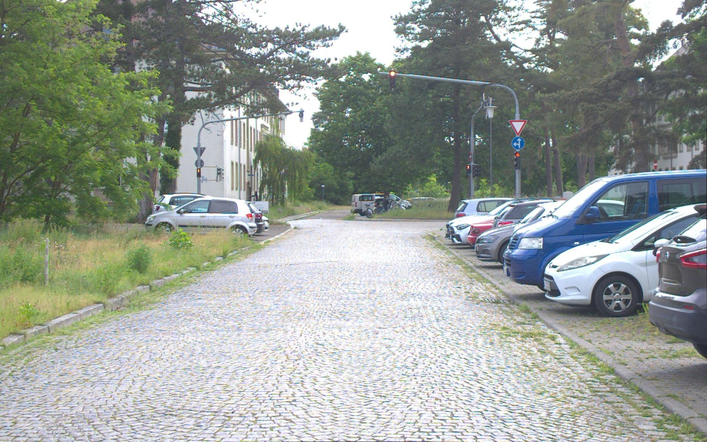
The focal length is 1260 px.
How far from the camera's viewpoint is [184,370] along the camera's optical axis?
11153mm

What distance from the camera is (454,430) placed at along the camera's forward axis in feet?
27.2

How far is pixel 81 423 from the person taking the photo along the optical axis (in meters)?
8.74

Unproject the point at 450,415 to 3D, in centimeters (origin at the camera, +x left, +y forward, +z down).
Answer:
(-70, 879, 138)

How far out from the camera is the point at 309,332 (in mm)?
14194

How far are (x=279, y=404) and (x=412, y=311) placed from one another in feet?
26.5

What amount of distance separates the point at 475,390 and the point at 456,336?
4.28 m

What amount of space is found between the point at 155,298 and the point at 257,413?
37.2 feet

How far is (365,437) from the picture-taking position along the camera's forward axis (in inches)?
316

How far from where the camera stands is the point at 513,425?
8.55 metres

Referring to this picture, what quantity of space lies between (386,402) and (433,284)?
41.2 ft

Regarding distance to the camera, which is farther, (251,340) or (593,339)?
(593,339)

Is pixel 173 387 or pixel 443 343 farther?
pixel 443 343

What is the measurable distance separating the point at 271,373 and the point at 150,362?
165 cm

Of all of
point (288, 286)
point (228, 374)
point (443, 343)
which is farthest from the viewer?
point (288, 286)

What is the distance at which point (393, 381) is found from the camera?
34.0 feet

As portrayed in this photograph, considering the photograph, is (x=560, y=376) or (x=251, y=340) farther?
(x=251, y=340)

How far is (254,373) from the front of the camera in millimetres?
10832

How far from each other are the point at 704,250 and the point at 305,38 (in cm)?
5308

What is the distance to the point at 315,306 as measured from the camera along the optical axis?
17.6 m

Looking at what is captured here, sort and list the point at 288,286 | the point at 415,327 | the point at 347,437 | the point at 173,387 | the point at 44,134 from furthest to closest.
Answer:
the point at 44,134 > the point at 288,286 > the point at 415,327 > the point at 173,387 > the point at 347,437

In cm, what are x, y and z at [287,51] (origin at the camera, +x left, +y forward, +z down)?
(319, 6322, -819)

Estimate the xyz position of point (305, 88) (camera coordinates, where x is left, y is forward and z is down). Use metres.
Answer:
(2.20, 60.46, -6.07)
